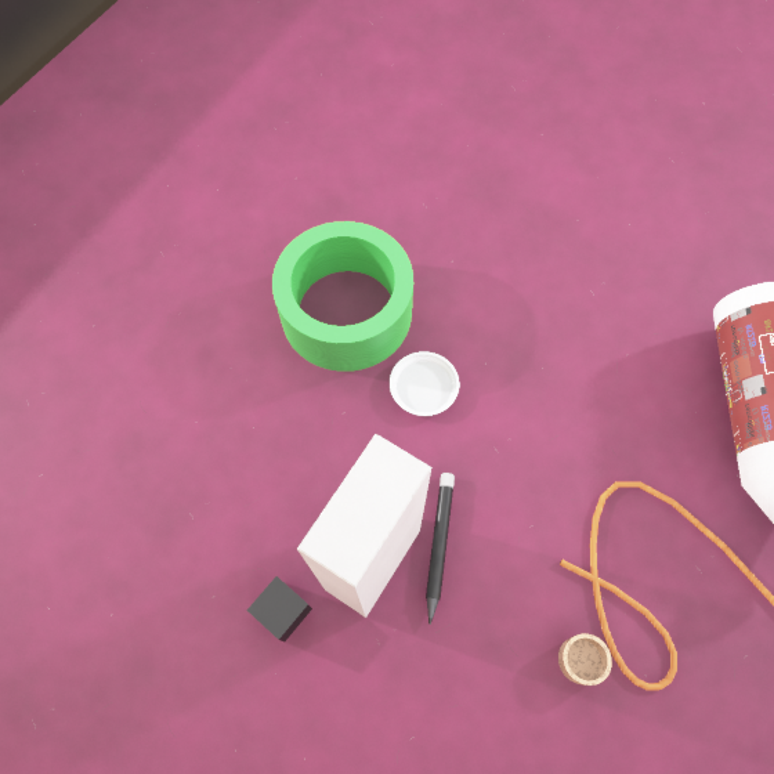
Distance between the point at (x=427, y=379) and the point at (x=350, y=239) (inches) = 4.7
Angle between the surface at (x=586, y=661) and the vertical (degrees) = 90
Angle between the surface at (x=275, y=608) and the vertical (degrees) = 90
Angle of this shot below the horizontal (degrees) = 67
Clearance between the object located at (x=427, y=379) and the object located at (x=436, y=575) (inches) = 1.7
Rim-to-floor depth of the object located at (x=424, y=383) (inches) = 0.2
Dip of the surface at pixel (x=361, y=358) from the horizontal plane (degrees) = 90
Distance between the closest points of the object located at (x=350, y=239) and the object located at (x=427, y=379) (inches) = 0.4
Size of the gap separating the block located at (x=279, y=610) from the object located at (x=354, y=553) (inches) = 0.6
